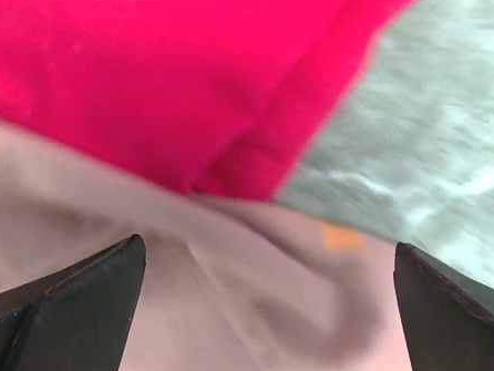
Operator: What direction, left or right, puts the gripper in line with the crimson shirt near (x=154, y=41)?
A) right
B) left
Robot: B
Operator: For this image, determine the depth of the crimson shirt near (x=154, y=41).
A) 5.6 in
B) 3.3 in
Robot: A
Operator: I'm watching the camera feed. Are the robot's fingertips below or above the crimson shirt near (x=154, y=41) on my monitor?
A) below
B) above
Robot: A
